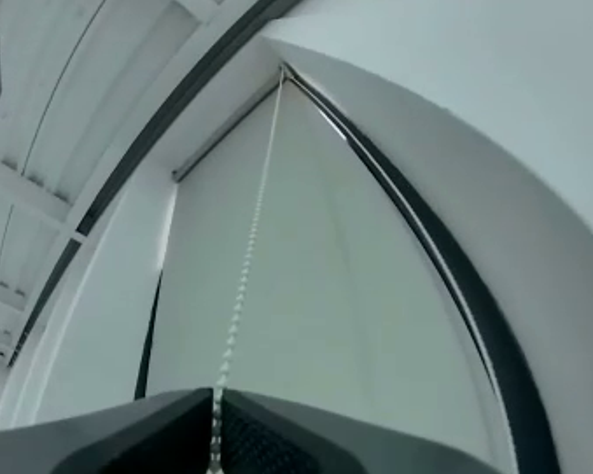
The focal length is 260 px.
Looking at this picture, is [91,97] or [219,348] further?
[91,97]

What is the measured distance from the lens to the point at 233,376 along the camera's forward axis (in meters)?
0.431

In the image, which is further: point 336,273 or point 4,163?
point 4,163

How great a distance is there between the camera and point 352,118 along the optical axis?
57.4cm

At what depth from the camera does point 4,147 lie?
1.048 m

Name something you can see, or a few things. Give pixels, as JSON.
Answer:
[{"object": "bead chain", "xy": [245, 266]}]

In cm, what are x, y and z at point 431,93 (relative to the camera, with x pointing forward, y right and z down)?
(17.2, 9.5, -9.6)

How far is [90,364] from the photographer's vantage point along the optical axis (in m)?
0.466

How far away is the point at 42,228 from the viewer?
151.0cm

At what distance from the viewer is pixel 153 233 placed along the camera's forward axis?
0.900 m

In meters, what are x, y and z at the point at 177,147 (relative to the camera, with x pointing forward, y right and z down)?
(1.152, -0.545, -0.441)

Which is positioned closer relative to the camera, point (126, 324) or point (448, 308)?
point (448, 308)

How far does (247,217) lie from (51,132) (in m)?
1.512

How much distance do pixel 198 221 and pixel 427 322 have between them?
29.26 inches

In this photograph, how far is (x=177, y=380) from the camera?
0.499 m

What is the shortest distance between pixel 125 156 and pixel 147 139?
0.566ft

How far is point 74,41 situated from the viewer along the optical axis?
34.52 inches

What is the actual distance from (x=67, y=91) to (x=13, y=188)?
0.818 meters
